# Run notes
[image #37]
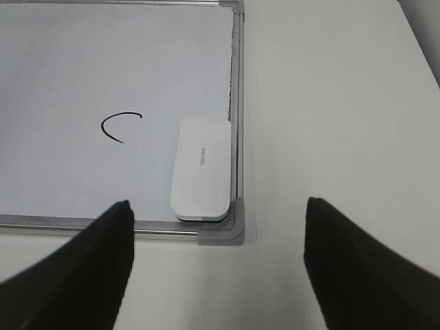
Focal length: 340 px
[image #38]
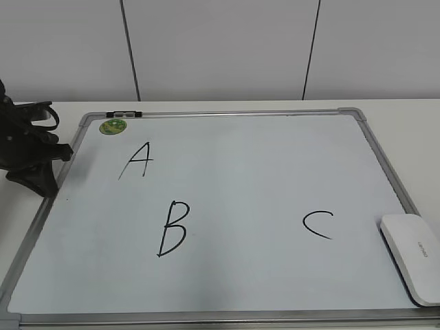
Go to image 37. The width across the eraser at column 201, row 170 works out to 6.6 cm.
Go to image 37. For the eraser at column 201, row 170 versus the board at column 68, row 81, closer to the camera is the eraser.
